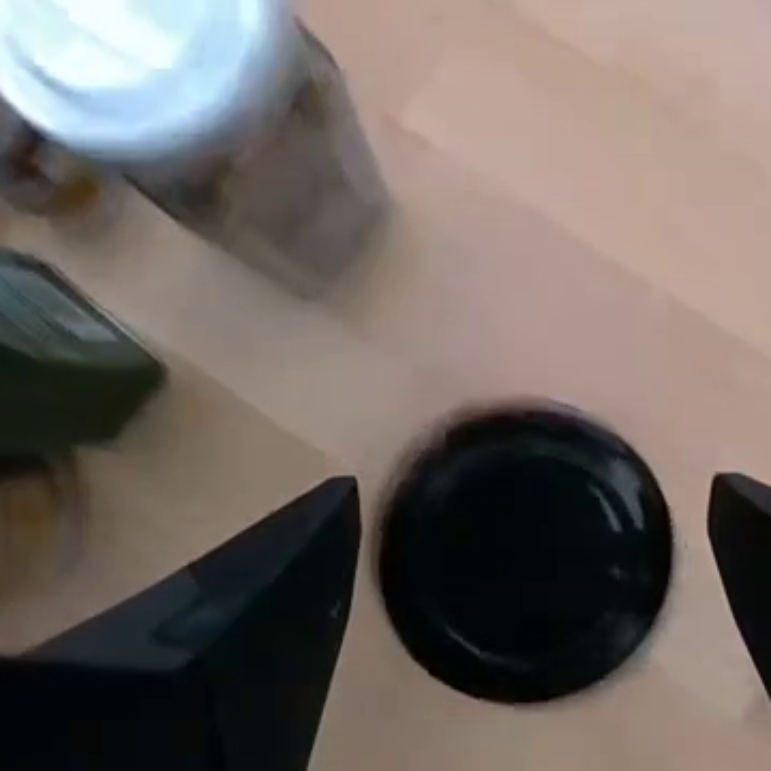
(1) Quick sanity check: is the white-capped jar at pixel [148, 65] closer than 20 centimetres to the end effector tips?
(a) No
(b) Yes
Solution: b
